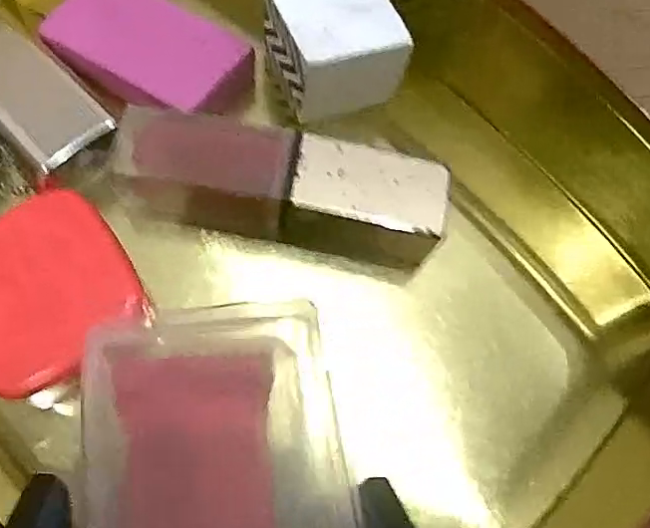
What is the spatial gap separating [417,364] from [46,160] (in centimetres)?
12.0

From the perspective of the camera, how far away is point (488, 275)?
0.18 meters

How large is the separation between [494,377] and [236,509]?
0.10 meters

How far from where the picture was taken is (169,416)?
0.11 metres

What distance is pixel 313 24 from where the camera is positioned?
171 mm

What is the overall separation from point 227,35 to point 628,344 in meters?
0.16

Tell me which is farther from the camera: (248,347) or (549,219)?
(549,219)

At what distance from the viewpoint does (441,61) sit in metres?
0.20

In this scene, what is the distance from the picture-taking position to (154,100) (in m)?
0.17

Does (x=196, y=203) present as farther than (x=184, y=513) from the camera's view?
Yes

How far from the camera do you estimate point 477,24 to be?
17.5cm

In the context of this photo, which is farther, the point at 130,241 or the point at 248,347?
the point at 130,241

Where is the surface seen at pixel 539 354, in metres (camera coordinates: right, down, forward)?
(0.067, 0.026, 0.180)

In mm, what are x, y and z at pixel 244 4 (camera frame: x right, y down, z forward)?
(-26, -95, 208)

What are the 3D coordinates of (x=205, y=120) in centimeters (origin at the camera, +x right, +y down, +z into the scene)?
(-3.2, -4.1, 16.6)

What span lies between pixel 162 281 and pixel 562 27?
0.18 meters

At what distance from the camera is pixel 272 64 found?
0.20 meters

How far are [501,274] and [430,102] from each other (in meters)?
0.06

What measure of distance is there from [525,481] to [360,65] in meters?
0.13

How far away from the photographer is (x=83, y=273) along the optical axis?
0.14m

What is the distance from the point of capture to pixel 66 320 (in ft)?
0.45
